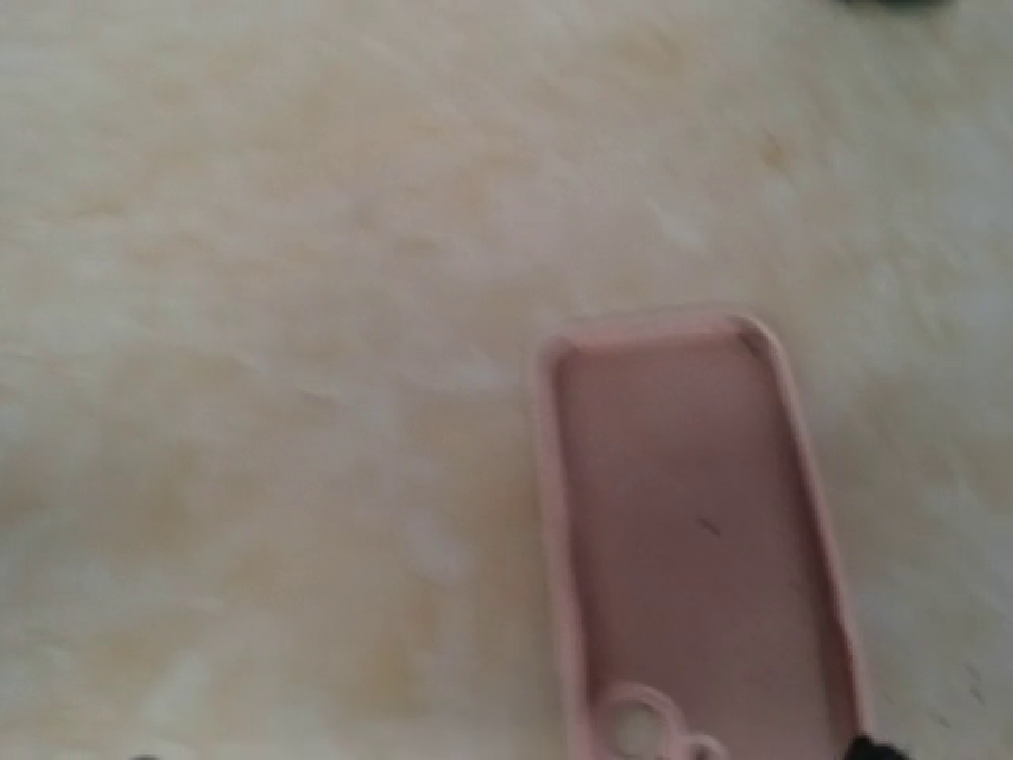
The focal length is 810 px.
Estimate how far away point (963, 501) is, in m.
0.216
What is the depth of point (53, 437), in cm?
26.2
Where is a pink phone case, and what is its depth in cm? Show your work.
Position in the image: (705, 634)
Edges: (548, 558), (828, 527)
Apparent size = √((828 − 548)² + (558 − 527)²) = 282 px
True size ≈ 8.0 cm
Distance = focal length × true size ÷ apparent size = 810 × 8.0 ÷ 282 = 23.0 cm
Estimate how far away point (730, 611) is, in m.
0.211
